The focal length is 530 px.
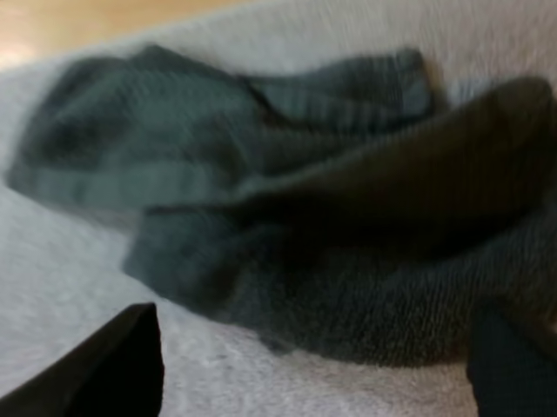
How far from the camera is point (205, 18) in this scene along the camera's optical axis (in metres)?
0.262

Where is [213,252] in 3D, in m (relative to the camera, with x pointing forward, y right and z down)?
(0.163, -0.022, 0.011)

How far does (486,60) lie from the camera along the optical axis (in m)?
0.234

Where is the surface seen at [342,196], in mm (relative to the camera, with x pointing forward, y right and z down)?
(164, 18, -6)

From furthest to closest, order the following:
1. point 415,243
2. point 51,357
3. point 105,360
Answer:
point 51,357 → point 415,243 → point 105,360

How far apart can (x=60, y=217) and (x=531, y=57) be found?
22.1 centimetres

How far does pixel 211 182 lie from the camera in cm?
17.4

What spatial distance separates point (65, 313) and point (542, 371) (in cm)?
20.7

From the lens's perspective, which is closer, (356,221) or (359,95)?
(356,221)

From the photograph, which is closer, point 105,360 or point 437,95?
point 105,360

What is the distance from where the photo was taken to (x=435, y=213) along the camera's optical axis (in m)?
0.161

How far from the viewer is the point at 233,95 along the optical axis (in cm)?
24.7

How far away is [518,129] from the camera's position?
0.529 feet

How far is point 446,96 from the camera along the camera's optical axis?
23.2 centimetres

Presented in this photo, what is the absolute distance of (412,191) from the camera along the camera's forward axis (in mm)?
160

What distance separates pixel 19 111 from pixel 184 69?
0.085 meters

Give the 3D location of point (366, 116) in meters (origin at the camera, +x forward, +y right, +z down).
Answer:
(0.226, 0.035, -0.043)

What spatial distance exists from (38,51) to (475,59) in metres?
0.213

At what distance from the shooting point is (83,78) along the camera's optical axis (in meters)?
0.259

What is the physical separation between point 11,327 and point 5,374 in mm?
20

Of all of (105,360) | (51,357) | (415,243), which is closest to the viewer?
(105,360)

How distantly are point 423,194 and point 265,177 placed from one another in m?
0.051

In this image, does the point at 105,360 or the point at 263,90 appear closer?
the point at 105,360
